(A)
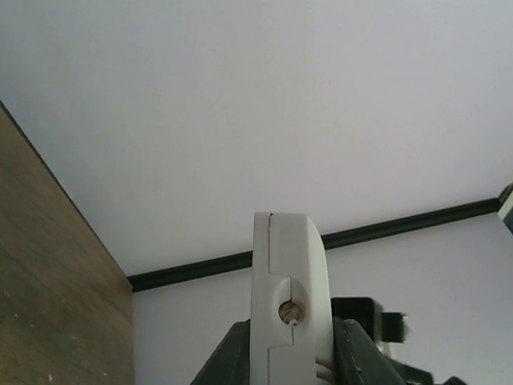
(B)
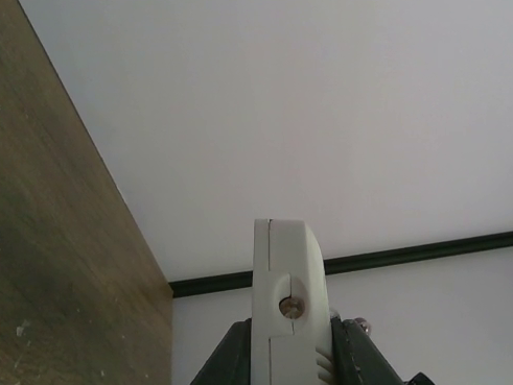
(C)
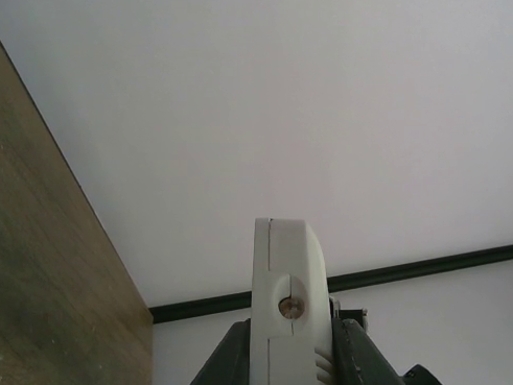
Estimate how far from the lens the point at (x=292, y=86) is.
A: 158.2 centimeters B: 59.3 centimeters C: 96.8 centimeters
B
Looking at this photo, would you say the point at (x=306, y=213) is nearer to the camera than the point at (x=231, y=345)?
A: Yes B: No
B
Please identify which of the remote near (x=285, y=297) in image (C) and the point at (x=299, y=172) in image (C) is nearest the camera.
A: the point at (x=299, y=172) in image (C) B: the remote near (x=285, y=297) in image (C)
B
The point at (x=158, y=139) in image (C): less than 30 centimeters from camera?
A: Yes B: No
B
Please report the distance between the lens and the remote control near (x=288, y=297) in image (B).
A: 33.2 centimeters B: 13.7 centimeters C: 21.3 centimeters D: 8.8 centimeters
D
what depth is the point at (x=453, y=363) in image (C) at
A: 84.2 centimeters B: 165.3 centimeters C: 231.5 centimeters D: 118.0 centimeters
A
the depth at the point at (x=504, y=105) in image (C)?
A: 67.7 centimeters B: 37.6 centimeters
A
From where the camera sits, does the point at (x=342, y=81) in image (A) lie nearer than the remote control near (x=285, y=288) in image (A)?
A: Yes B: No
B
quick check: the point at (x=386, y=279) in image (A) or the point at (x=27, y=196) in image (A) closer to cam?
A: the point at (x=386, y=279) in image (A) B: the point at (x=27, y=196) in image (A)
B
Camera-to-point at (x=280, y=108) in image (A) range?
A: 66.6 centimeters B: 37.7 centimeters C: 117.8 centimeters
A
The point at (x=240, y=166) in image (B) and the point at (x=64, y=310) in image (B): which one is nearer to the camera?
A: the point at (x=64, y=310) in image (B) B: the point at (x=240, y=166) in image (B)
A
